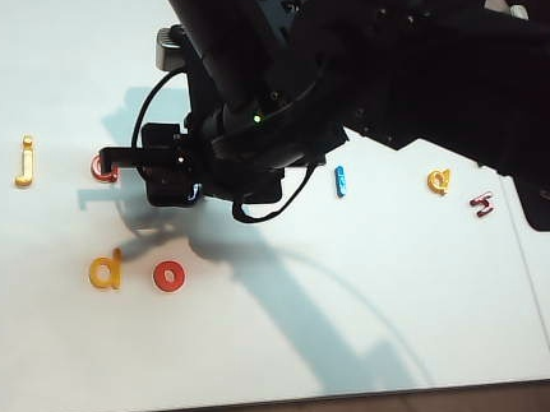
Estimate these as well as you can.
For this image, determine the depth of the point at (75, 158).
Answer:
Approximately 46.6 centimeters
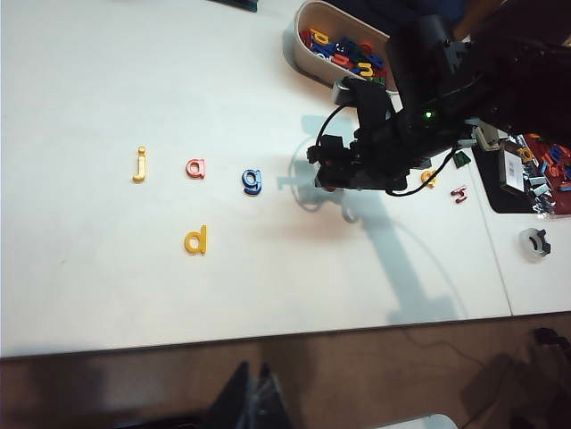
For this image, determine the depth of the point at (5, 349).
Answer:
Approximately 34.9 centimeters
